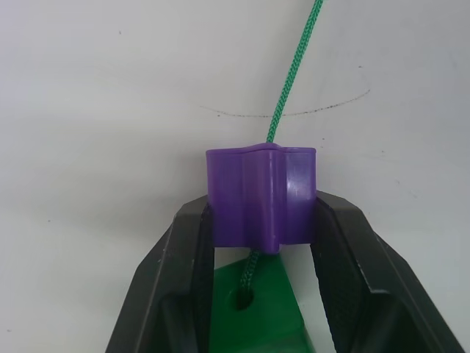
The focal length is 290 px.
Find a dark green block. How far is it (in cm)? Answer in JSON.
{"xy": [254, 309], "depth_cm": 8.7}
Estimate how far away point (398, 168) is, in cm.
10.2
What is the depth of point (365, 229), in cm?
6.9
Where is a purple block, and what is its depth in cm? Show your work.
Pixel: (261, 195)
Endpoints: (260, 144), (264, 252)
Size in the image = sqrt((264 - 260)**2 + (252 - 144)**2) = 108 px
Actual size ~ 3.1 cm
Depth = focal length * actual size / size in the image = 290 * 3.1 / 108 = 8.3 cm
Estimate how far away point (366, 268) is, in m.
0.061
